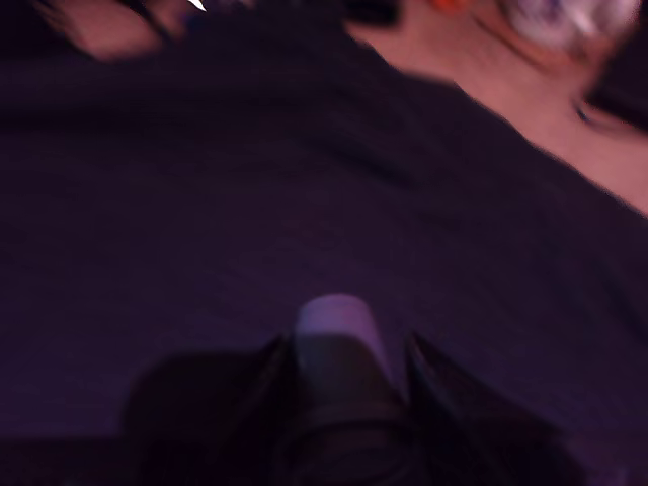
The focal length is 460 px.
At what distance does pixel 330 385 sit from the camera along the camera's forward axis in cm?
10.0

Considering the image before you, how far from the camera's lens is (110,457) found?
2.18 inches

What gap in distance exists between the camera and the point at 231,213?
229mm

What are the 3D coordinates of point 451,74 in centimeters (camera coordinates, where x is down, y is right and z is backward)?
(-13.2, 9.5, -35.0)

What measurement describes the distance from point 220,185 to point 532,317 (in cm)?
16.8

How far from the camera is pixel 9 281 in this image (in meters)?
0.20

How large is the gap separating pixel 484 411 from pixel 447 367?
20 mm

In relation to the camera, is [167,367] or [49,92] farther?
[49,92]

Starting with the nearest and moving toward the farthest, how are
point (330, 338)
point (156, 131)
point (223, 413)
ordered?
1. point (223, 413)
2. point (330, 338)
3. point (156, 131)

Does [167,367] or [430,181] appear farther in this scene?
[430,181]

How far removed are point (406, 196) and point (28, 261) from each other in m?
0.18

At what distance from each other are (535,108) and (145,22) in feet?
0.97

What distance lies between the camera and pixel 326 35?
0.980ft

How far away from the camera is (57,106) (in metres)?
0.23

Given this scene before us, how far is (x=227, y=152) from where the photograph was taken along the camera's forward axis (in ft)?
0.82

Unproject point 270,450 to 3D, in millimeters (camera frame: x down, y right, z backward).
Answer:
(46, -13, -103)

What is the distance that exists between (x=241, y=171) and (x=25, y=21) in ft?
0.69

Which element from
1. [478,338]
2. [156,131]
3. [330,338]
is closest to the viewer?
[330,338]

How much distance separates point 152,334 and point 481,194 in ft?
0.59

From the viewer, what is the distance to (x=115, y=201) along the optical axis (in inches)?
8.77

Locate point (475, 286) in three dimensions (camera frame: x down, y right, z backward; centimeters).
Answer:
(1.9, 7.3, -22.5)

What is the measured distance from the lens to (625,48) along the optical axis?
14.11 inches

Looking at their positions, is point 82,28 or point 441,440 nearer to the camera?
point 441,440
